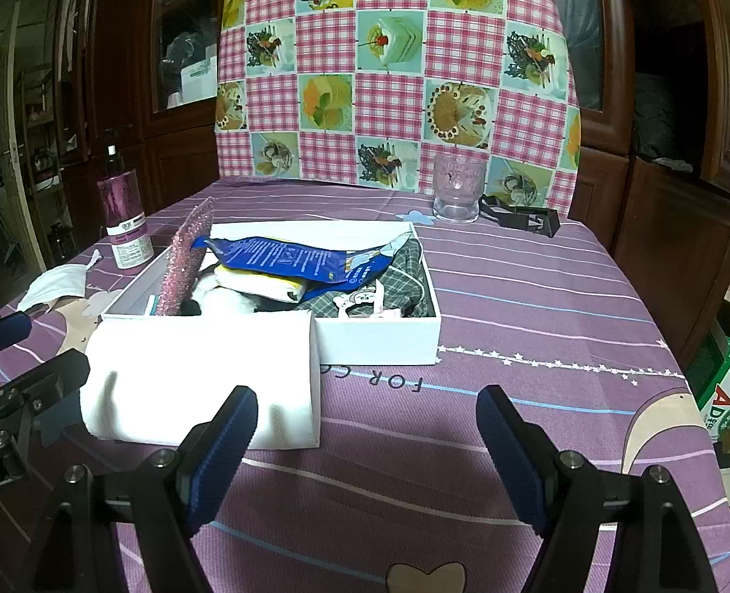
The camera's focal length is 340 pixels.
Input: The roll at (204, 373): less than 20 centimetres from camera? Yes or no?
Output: Yes
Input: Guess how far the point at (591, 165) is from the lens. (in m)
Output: 0.481 metres
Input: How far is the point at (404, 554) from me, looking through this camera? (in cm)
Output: 12.0 centimetres
